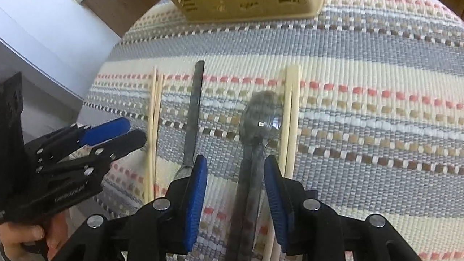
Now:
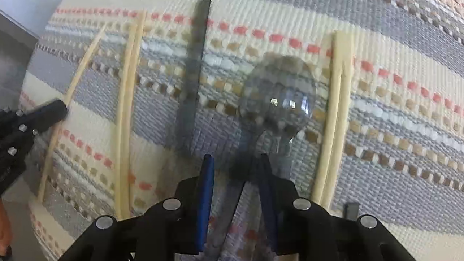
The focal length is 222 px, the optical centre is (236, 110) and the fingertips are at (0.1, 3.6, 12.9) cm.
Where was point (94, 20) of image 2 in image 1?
[128, 82]
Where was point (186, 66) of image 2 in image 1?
[189, 109]
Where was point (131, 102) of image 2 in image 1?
[156, 136]
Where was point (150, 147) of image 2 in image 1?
[169, 165]
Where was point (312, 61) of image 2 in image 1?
[272, 91]
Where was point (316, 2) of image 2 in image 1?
[275, 47]
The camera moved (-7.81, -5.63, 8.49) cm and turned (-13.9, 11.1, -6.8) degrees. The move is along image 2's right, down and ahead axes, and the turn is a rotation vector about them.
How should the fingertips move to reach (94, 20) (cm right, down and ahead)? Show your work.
In image 1: (128, 82)
Lens distortion: too large to triangulate
Depth ≈ 16.7 cm
Right of the camera ≈ -13.5 cm
Down from the camera ≈ -8.6 cm
Offset = (right, down, depth) - fingertips = (-13.5, -8.6, 16.7) - (0.1, 3.6, 12.9) = (-13.6, -12.2, 3.8) cm
If I closed now, would that point be between the fingertips? no
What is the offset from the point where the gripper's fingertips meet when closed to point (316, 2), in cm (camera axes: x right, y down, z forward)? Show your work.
In image 1: (275, 47)
Lens distortion: too large to triangulate
Depth ≈ 12.9 cm
Right of the camera ≈ 5.3 cm
Down from the camera ≈ -7.2 cm
Offset = (right, down, depth) - fingertips = (5.3, -7.2, 12.9) - (0.1, 3.6, 12.9) = (5.2, -10.8, 0.0) cm
If I closed now, would that point be between the fingertips? no
